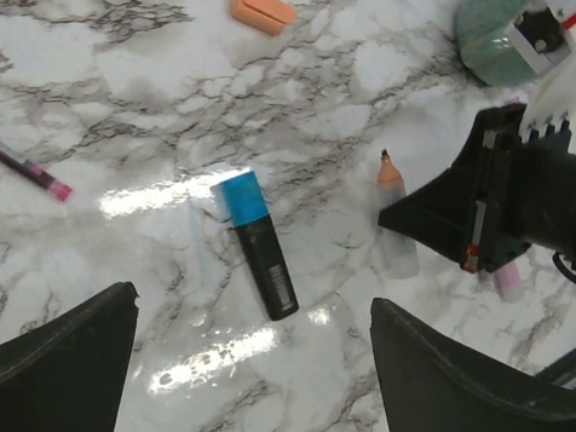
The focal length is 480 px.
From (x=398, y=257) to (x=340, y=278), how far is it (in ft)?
0.215

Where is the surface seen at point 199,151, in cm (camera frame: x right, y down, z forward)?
(-6.1, -4.3, 32.6)

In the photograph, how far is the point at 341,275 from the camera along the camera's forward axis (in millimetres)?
377

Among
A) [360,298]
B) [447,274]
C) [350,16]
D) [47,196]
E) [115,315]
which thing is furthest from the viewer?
[447,274]

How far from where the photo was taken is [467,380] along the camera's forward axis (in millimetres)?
82

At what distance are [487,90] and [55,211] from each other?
0.428m

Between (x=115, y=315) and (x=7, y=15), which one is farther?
(x=7, y=15)

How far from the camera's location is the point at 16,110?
0.269 metres

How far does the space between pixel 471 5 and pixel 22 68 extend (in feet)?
1.265

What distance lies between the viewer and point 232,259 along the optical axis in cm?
32.9

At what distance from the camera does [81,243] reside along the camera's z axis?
27.8 cm

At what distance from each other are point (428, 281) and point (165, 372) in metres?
0.248

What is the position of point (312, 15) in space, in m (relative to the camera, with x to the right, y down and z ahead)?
(0.020, -0.160, 0.392)

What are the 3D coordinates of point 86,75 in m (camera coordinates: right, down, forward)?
(-0.124, -0.086, 0.293)

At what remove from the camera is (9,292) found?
25.5 cm

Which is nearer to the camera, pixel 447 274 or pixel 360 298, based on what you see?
pixel 360 298

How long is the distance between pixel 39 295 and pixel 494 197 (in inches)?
10.62

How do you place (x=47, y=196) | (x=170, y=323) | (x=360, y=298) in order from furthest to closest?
(x=360, y=298), (x=170, y=323), (x=47, y=196)

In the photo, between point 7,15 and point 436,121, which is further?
point 436,121

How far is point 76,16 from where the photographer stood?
294mm

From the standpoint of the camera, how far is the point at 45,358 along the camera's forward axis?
9.3 centimetres

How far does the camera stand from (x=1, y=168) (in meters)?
0.261

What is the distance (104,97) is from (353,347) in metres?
0.258
